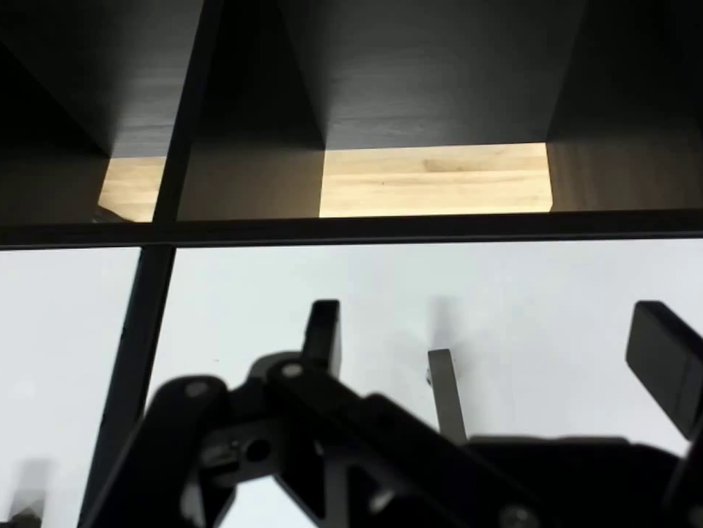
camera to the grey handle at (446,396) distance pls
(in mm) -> Roughly 258 mm.
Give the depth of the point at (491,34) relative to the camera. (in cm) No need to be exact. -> Estimated at 63 cm.
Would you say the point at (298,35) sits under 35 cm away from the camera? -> No.
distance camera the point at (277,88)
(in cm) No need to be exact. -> 60 cm or so.
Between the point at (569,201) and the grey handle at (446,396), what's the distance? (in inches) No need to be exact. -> 19 in
